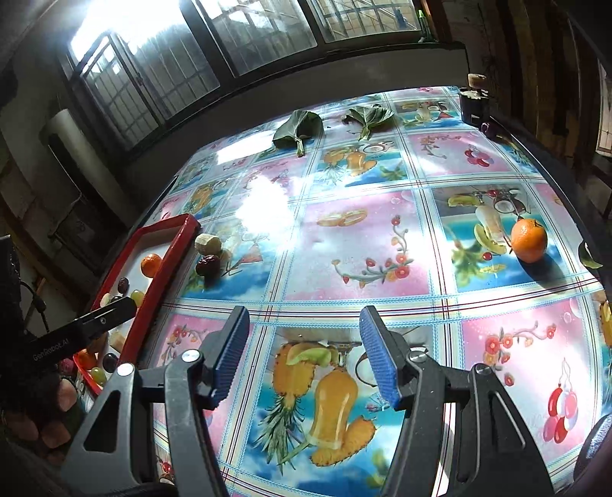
Input: How far is the dark cup @ column 474, row 103 from me, looking through this camera?
A. 42.2 cm B. 24.5 cm C. 72.7 cm D. 125.3 cm
Output: B
Input: How much distance separates the camera from the surface at column 440, row 336?
A. 13.3 cm B. 3.6 cm C. 6.9 cm
Output: A
Input: What's the depth of the glossy fruit-print cloth @ column 363, row 244 in this frame?
A. 79.8 cm B. 10.8 cm C. 21.0 cm D. 40.9 cm
Output: C
Input: what is distance of the surface at column 305, row 254 to the camera
A. 22.9 cm B. 11.5 cm
Output: A
Input: How far does the camera sit from the surface at column 197, row 118?
A. 74.6 cm B. 120.6 cm C. 194.7 cm
Output: B
Input: Distance from camera: which is greater, the surface at column 165, row 337 or the surface at column 138, row 83?
A. the surface at column 165, row 337 B. the surface at column 138, row 83
Output: B
Input: Is the surface at column 372, row 375 more remote from the camera than the surface at column 397, row 216?
A. No B. Yes
Output: A
